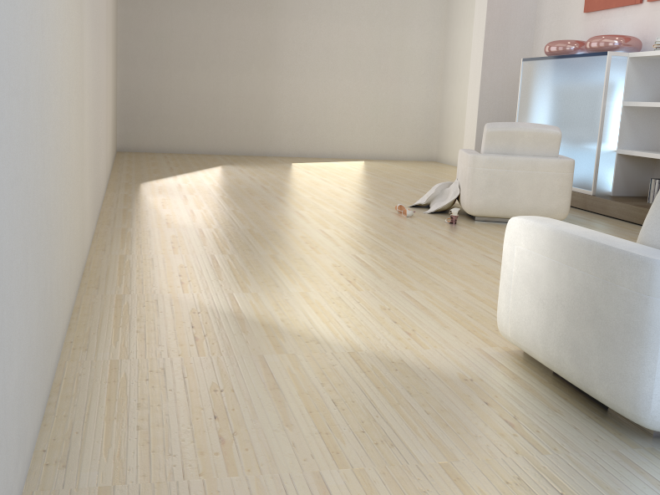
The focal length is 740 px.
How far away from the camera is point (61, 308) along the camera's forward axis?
2714 mm

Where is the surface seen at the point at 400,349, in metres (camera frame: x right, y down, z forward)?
(0.28, 0.41, 2.98)

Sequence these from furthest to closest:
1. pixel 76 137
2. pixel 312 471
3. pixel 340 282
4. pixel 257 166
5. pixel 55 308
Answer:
pixel 257 166
pixel 340 282
pixel 76 137
pixel 55 308
pixel 312 471

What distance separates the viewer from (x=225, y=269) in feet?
13.6

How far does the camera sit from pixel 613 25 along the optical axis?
26.7 feet

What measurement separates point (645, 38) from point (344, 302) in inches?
223

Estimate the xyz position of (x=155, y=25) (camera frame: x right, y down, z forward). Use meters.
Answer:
(-2.70, -3.44, 11.34)

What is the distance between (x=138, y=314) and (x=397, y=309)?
47.2 inches

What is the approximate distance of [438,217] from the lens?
6497mm

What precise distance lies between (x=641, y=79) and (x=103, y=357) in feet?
20.8

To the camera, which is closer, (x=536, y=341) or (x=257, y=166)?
(x=536, y=341)

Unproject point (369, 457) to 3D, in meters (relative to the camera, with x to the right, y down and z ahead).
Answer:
(0.11, 0.58, 2.07)

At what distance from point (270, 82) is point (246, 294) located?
8.83 meters

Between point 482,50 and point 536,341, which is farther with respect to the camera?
point 482,50

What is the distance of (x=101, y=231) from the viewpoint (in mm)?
5065

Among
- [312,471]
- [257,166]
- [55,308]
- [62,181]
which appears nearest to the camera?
[312,471]

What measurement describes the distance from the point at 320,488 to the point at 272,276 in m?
2.24

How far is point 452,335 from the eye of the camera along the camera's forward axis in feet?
10.5

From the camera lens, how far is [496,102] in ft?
32.1

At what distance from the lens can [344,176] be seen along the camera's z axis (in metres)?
9.56

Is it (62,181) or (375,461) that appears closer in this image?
(375,461)

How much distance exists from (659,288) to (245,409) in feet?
4.19

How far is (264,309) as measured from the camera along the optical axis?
3.42 m
